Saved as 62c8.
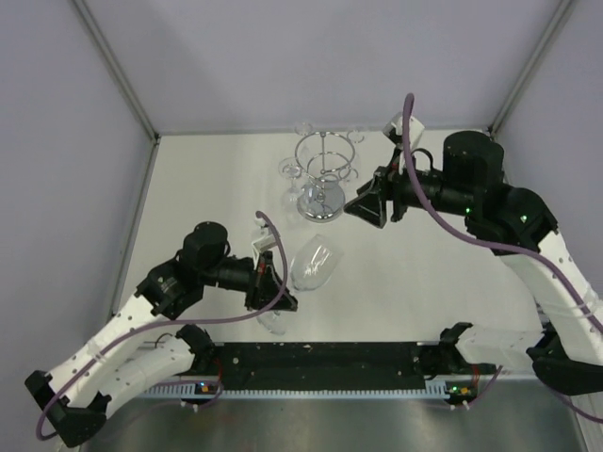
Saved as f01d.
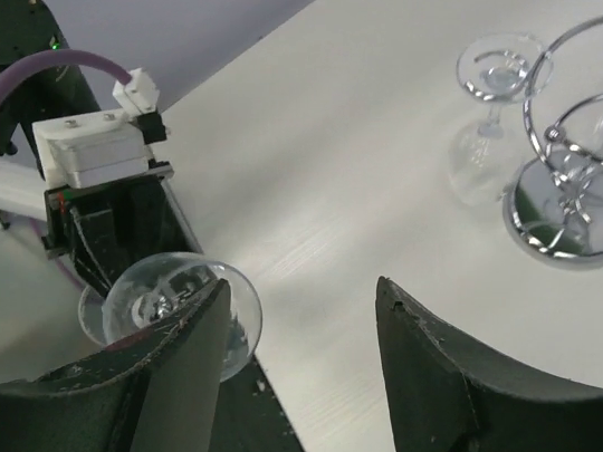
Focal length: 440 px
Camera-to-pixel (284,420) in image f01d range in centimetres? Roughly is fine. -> about 52 cm
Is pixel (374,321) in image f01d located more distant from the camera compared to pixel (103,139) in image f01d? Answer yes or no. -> yes
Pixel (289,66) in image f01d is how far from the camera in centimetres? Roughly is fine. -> about 73 cm
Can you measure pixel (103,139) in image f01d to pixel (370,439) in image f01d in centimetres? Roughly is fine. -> about 42 cm
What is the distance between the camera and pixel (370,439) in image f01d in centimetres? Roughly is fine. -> about 48 cm
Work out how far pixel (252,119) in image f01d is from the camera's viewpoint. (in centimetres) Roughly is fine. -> about 71 cm
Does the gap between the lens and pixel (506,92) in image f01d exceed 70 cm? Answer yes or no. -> no
